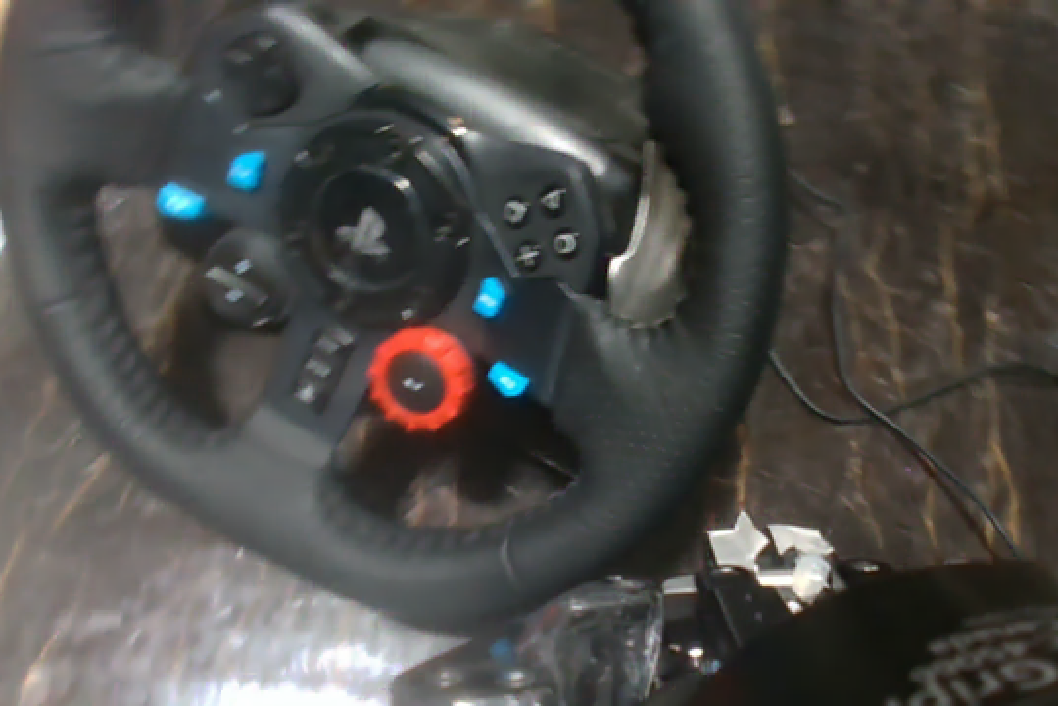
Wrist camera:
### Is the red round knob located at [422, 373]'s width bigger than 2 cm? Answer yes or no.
Yes.

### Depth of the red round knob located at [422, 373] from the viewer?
About 30.0 cm.

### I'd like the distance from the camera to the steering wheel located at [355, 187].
That's 29.3 cm.

